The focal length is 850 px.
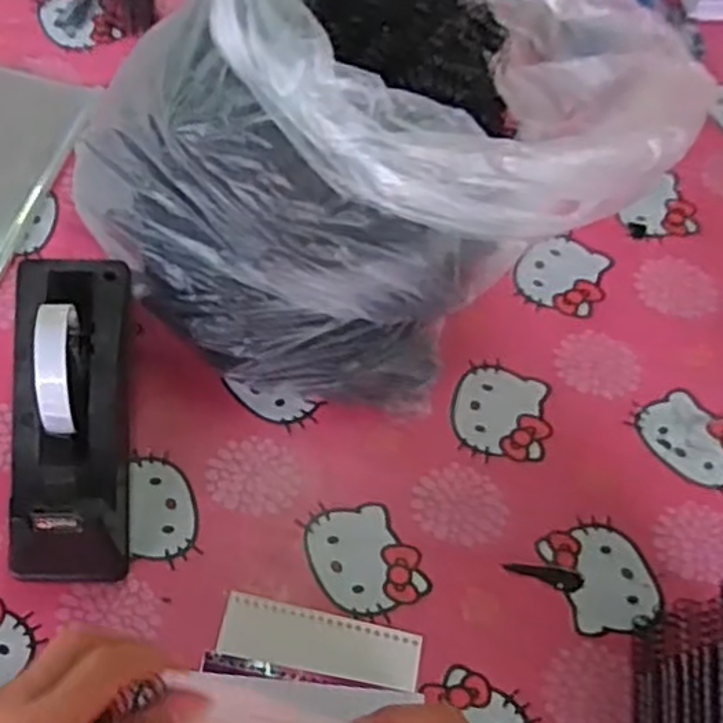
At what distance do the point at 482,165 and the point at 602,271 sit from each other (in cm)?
25.9

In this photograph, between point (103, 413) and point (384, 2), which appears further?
point (384, 2)

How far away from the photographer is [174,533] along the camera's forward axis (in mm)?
570

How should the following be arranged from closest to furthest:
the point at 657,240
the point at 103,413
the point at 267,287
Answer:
1. the point at 103,413
2. the point at 267,287
3. the point at 657,240

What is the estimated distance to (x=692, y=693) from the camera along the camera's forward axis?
0.496 metres

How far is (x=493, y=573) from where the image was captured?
602 mm

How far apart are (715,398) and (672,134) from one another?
20.9 centimetres

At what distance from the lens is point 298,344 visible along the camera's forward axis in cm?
61.6

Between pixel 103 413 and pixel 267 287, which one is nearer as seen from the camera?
pixel 103 413

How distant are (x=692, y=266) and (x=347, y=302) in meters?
0.358

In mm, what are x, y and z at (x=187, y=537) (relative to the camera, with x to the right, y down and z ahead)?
(-122, 124, 570)

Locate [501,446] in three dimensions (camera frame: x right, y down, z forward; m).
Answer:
(0.101, 0.069, 0.664)

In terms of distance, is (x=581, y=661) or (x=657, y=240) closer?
(x=581, y=661)

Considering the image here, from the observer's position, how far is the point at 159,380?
25.09 inches

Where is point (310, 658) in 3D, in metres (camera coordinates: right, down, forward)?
(-0.034, 0.197, 0.537)

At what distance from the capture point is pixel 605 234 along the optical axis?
815 millimetres

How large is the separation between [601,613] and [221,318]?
33.2cm

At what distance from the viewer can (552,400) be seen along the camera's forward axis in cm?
69.9

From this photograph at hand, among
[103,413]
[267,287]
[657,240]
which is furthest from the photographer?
[657,240]

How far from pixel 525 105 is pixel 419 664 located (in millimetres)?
408

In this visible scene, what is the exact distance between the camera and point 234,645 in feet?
1.754

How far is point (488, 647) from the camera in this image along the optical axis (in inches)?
22.38

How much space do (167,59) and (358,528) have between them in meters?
0.347
